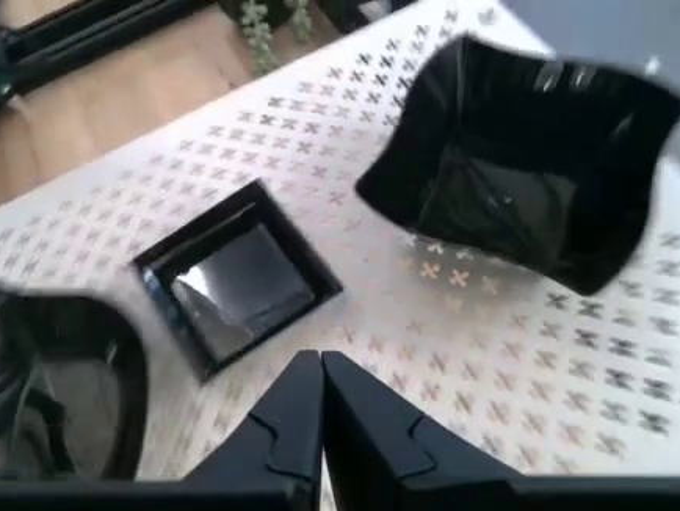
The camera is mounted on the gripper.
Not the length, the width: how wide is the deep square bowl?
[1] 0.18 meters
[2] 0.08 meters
2
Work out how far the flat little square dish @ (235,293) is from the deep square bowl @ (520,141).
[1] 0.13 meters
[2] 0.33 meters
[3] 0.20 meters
1
